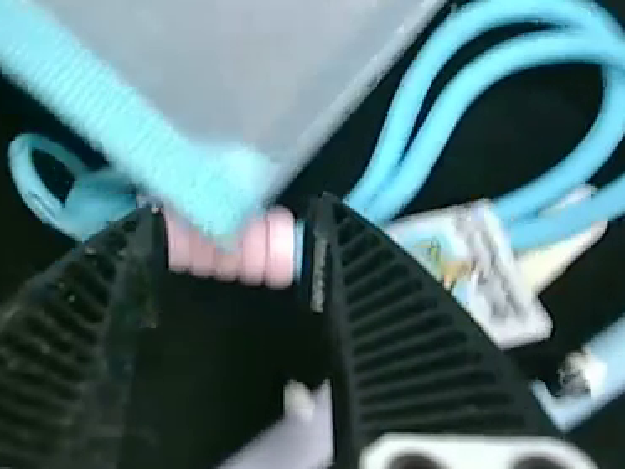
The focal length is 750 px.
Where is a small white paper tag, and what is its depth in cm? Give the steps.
Location: (461, 245)
Endpoints: (433, 213), (550, 333)
Size in the image = sqrt((550 - 433)**2 + (333 - 213)**2) = 168 px
Real size ~ 3.7 cm
Depth = focal length * real size / size in the image = 750 * 3.7 / 168 = 16.5 cm
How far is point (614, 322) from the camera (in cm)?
17.0
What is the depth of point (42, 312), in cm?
10.2
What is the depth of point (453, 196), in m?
0.17
